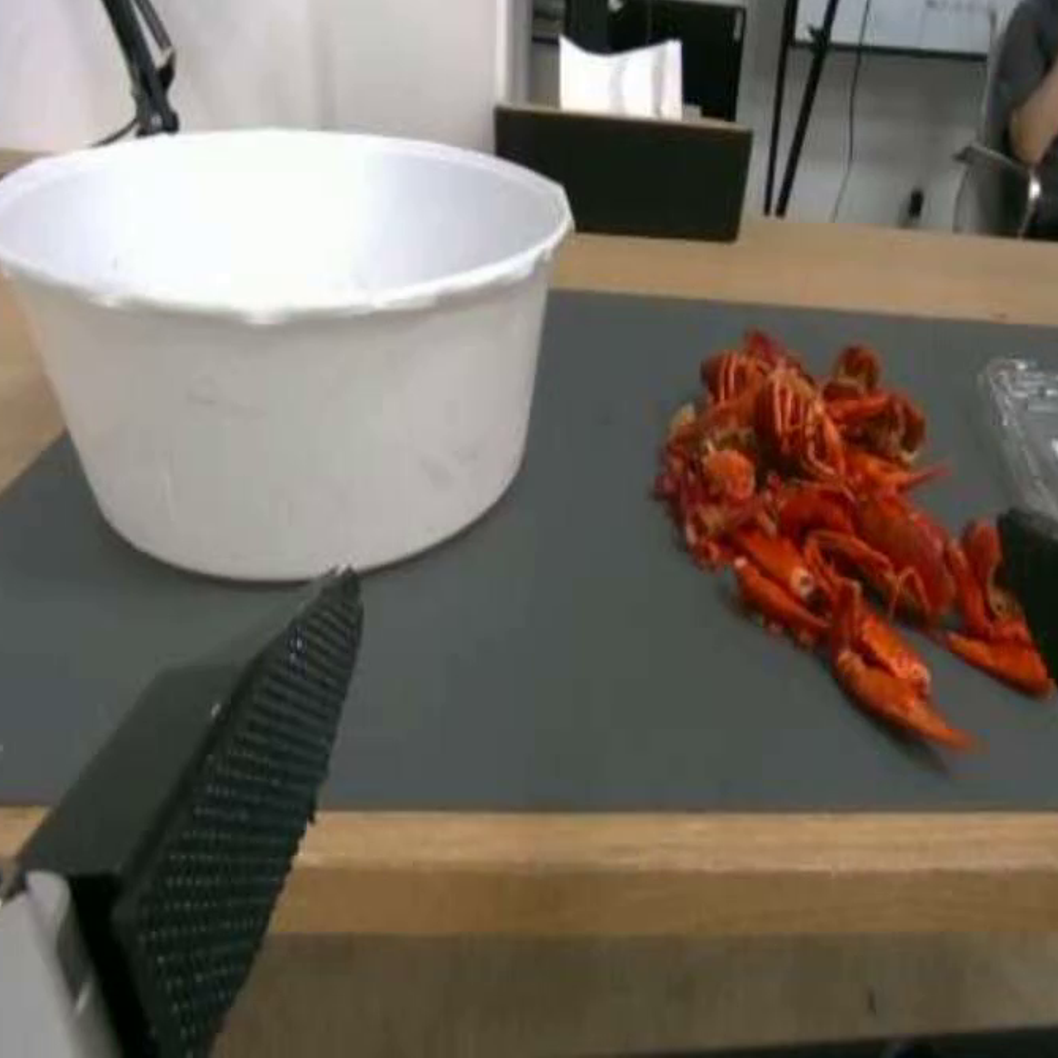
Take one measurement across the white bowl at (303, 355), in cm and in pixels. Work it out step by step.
Real size: about 17.5 cm
Edge pixels: (41, 355), (536, 355)
Size in pixels = 536 - 41 = 495 px
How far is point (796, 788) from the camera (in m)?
0.235
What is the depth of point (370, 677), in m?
0.257
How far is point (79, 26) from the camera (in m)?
0.693
